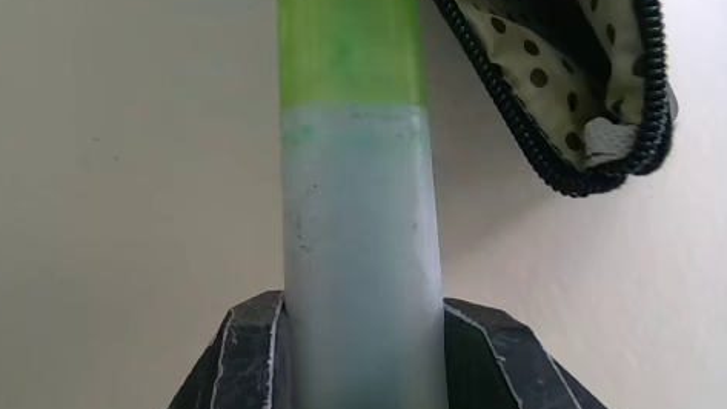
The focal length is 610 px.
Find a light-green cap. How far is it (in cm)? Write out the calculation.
Location: (351, 25)
Edges: (279, 24), (419, 19)
Apparent size = √((419 - 279)² + (24 - 19)²) = 140 px
True size ≈ 2.2 cm
Depth = focal length · true size / apparent size = 610 · 2.2 / 140 = 9.6 cm
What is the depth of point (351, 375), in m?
0.083
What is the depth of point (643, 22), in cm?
11.7
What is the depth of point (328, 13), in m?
0.094
